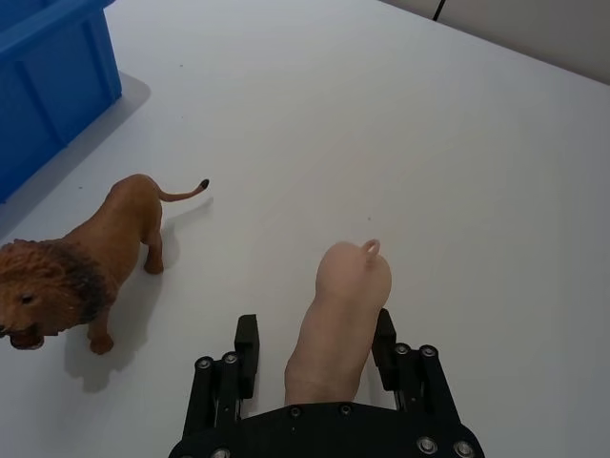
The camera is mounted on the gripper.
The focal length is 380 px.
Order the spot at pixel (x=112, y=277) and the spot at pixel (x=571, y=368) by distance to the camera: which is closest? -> The spot at pixel (x=112, y=277)
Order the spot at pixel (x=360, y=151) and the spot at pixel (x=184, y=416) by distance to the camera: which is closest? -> The spot at pixel (x=184, y=416)
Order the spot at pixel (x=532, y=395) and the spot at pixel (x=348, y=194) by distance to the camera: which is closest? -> The spot at pixel (x=532, y=395)
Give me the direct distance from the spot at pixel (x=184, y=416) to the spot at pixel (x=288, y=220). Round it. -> 12 centimetres
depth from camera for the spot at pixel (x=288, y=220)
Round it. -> 22 centimetres
